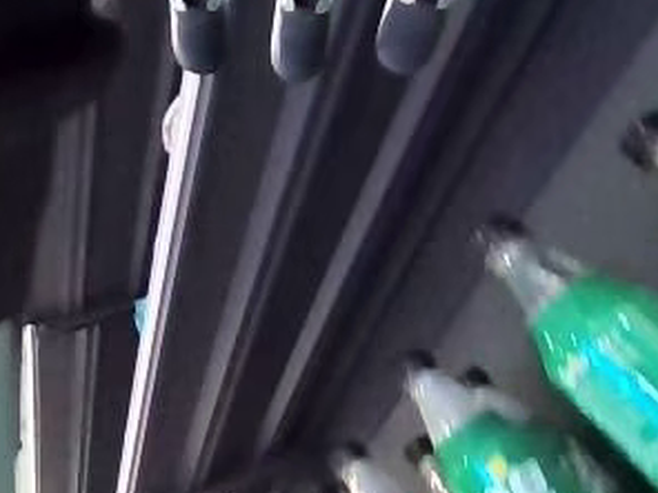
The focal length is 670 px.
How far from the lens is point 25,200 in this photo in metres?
0.075

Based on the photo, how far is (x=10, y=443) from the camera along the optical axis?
0.110 meters

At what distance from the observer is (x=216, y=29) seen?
0.695 feet

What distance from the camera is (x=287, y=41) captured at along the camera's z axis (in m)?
0.200

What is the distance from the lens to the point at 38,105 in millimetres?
65

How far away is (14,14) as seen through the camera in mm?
61
